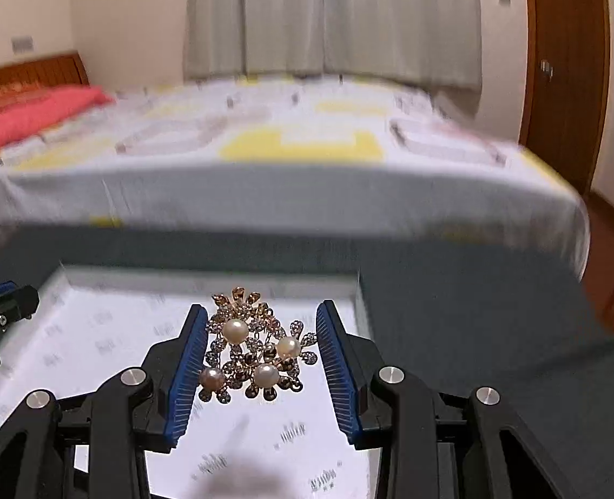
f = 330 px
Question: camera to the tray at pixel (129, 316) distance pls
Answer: about 0.29 meters

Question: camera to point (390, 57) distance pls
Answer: about 1.46 meters

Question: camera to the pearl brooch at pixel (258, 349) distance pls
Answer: about 0.13 meters

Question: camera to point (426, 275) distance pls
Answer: about 0.37 meters

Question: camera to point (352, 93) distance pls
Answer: about 1.13 meters

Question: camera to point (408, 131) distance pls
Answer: about 0.62 meters

